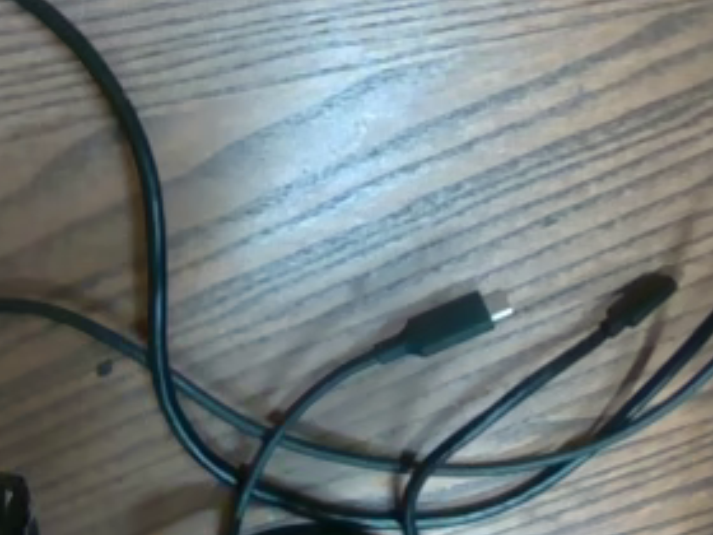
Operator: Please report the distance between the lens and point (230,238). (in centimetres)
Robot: approximately 24.6 centimetres
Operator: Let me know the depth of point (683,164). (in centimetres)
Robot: approximately 26.6 centimetres
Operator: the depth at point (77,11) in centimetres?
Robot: approximately 23.6 centimetres
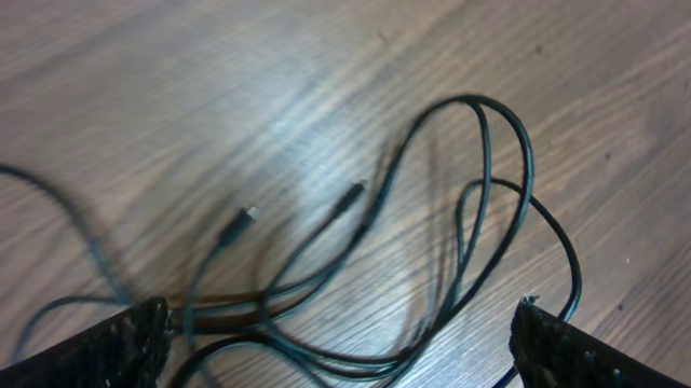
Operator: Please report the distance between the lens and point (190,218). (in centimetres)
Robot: approximately 23.0 centimetres
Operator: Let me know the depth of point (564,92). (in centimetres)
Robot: approximately 28.2 centimetres
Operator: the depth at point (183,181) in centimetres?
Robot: approximately 22.9 centimetres
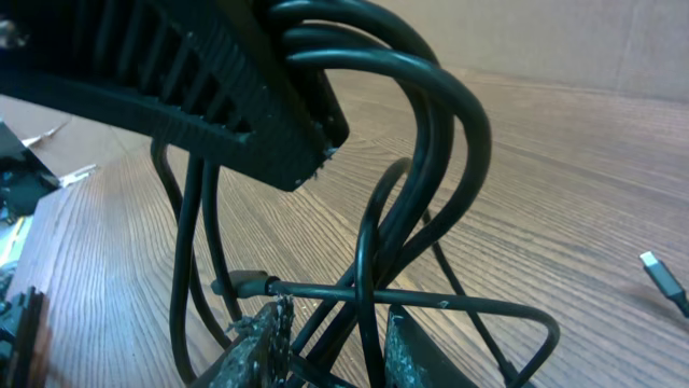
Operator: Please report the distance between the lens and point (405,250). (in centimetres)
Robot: approximately 8.9 centimetres
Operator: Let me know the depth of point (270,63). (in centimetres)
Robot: approximately 6.3 centimetres
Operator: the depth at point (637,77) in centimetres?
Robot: approximately 41.7 centimetres
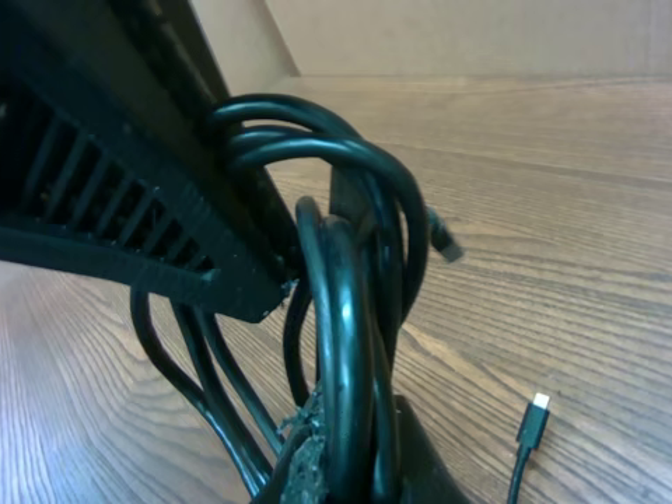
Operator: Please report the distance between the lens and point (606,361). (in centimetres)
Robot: approximately 26.8 centimetres
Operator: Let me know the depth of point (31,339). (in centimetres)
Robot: approximately 62.8 centimetres
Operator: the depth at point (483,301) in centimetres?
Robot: approximately 34.3 centimetres
